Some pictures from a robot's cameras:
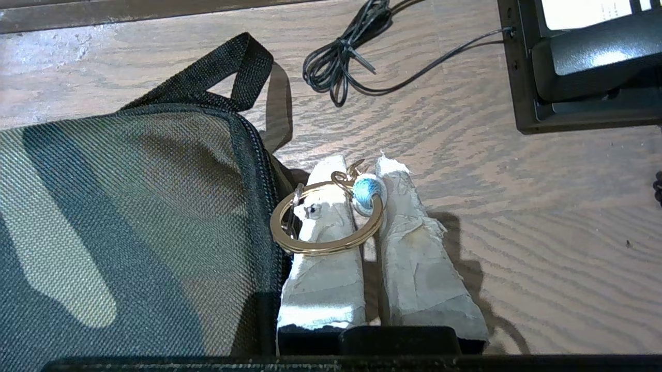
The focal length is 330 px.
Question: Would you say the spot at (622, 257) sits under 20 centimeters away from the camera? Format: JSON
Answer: {"value": false}

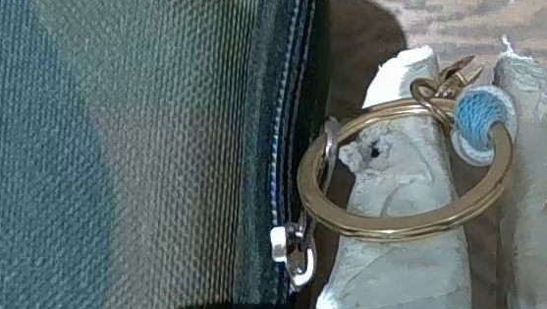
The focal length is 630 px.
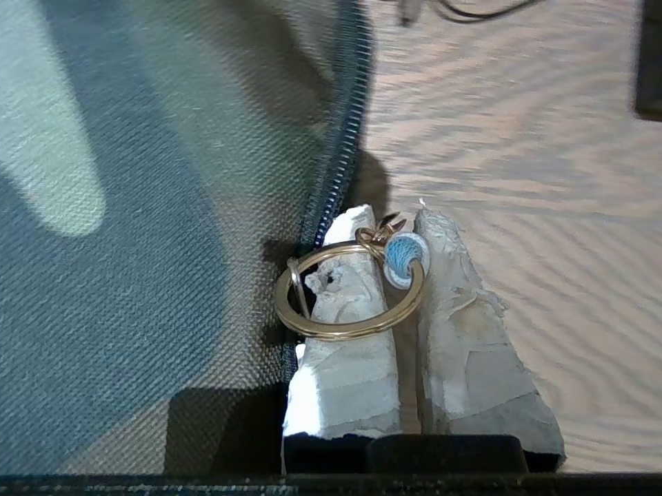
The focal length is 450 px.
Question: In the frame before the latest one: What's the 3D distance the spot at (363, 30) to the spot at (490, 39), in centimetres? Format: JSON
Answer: {"value_cm": 6.1}

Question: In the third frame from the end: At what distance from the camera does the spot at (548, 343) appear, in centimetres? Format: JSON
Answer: {"value_cm": 28.6}

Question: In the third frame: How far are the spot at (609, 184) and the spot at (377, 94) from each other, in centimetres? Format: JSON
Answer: {"value_cm": 17.5}

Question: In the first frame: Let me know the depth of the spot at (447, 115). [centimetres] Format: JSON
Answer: {"value_cm": 32.1}

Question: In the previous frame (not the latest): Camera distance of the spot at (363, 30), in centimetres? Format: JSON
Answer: {"value_cm": 29.2}

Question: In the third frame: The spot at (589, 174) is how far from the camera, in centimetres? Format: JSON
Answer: {"value_cm": 29.9}

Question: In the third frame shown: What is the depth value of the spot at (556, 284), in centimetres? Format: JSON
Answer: {"value_cm": 29.5}

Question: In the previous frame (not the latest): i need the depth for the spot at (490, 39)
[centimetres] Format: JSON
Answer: {"value_cm": 28.5}

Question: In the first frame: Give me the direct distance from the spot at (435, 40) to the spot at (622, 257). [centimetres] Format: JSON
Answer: {"value_cm": 26.8}

